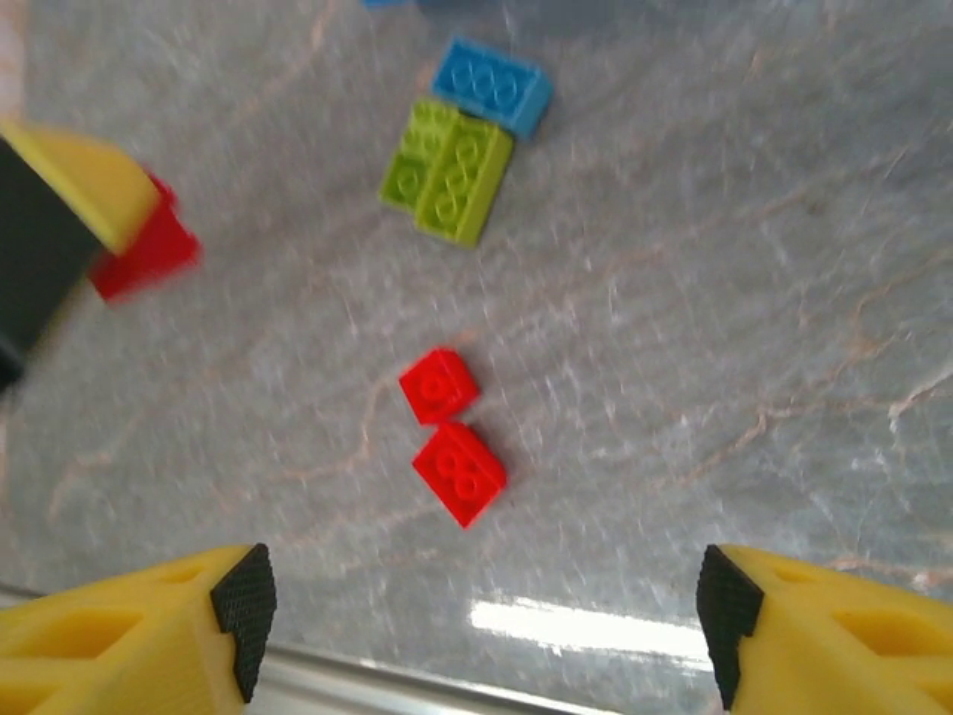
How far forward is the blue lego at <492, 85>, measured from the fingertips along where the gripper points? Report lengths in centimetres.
27.3 cm
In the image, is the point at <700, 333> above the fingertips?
yes
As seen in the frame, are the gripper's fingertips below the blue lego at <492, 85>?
yes
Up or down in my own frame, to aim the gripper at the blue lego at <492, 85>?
up
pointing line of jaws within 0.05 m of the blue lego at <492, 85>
no
